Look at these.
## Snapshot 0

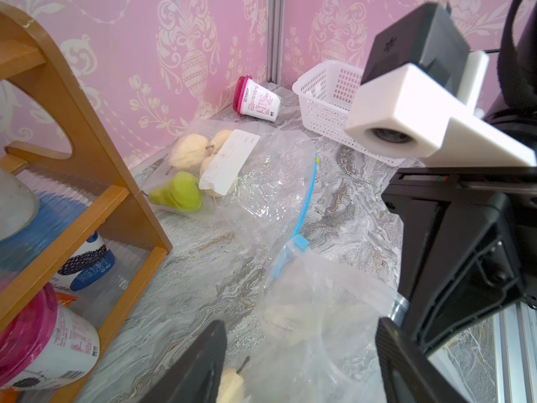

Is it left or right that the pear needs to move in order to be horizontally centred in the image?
right

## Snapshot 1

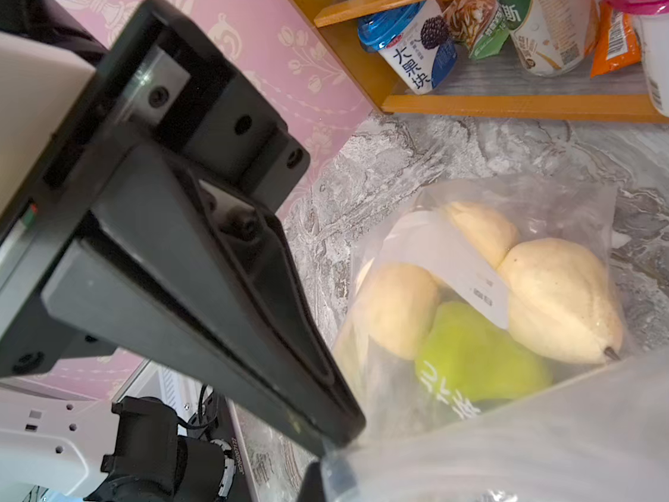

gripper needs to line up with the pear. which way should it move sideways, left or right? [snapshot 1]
right

